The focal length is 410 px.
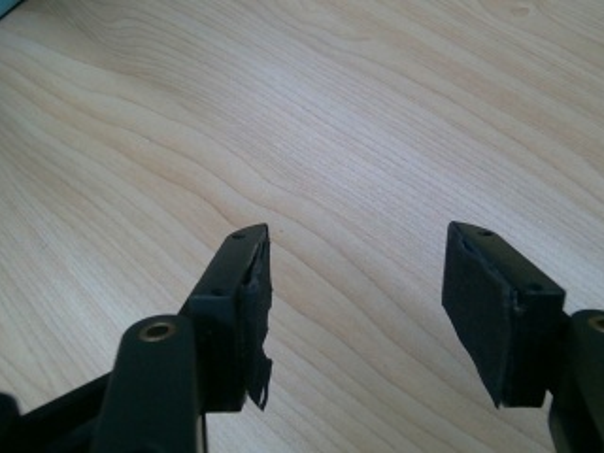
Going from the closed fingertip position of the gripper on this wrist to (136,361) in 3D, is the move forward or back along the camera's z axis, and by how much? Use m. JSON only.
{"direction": "back", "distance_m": 0.050}

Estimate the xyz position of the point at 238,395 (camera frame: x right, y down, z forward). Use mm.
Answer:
(-11, 30, 74)

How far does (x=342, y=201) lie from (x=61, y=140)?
0.523 feet

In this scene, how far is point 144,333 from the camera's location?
6.9 centimetres

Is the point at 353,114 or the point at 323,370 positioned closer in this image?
the point at 323,370

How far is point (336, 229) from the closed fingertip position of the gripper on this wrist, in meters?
0.08

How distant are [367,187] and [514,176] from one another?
6.9 centimetres

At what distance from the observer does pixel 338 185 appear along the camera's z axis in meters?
0.20

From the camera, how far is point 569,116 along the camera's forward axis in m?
0.19

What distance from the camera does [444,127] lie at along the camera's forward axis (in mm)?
200

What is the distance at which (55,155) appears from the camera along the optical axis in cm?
22.8

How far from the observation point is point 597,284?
6.47 inches

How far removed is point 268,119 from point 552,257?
5.90 inches

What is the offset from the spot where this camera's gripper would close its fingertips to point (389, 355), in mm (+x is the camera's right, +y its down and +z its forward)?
(21, 47, 55)

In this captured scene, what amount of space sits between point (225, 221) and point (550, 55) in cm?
18.7

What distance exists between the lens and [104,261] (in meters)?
0.20

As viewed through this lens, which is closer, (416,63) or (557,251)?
(557,251)

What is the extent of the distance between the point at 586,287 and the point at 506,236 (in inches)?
1.47

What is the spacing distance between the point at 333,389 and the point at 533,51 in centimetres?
19.7

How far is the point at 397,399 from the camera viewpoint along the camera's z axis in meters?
0.16

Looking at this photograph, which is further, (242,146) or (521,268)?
(242,146)

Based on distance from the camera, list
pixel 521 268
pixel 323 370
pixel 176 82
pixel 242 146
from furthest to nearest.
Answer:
pixel 176 82 > pixel 242 146 > pixel 323 370 > pixel 521 268

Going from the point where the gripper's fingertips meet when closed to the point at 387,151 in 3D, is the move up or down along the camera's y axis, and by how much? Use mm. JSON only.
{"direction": "up", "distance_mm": 43}

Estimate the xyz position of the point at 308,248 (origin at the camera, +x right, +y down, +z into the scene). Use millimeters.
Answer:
(3, 10, 188)

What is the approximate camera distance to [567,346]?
65mm

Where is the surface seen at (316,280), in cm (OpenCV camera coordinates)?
(0.7, 2.4, 18.3)

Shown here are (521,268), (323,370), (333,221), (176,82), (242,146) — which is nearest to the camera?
(521,268)
